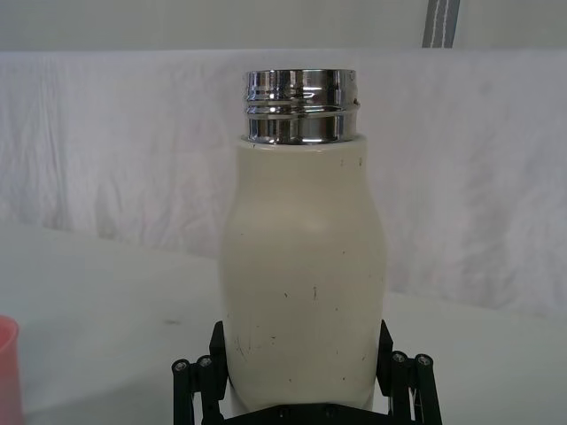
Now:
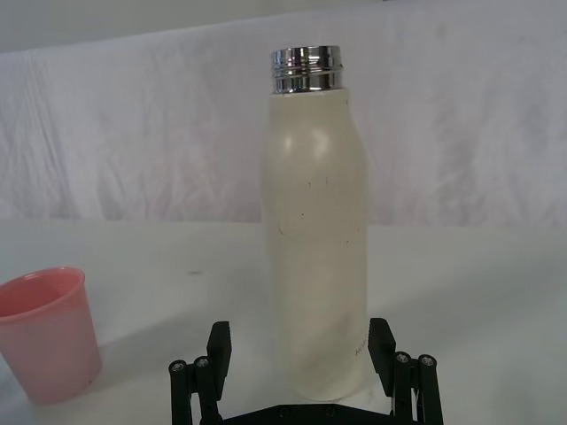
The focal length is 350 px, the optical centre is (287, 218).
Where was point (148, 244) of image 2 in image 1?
[131, 275]
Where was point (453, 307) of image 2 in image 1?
out of view
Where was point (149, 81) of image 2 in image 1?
[164, 98]
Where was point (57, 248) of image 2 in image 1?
[35, 263]
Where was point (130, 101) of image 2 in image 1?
[142, 117]
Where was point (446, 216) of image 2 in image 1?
[467, 291]
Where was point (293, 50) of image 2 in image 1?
moved
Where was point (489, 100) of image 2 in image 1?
[533, 170]
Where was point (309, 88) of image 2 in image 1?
moved
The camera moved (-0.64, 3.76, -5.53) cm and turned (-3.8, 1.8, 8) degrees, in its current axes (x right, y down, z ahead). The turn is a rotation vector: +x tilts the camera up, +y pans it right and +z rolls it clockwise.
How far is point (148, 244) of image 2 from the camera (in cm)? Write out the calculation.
Same point in image 1: (131, 275)
Lens distortion: small
Without the rotation = (131, 275) rotated by (3.8, -1.8, -8) degrees = (127, 274)
Shift in y = 274 - 244 = 30 px
Pixels from centre = 274 - 218 = 56 px
Depth = (focal length · move down - pixels from centre · move ahead) / shift = (350 · 3.76 - 56 · (-5.53)) / 30 = (1316 - (-309.68)) / 30 = 1625.68 / 30 = 54.2 cm
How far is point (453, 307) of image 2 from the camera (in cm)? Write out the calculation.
Same point in image 1: out of view, so can't triangulate
Depth ≈ 33.3 cm
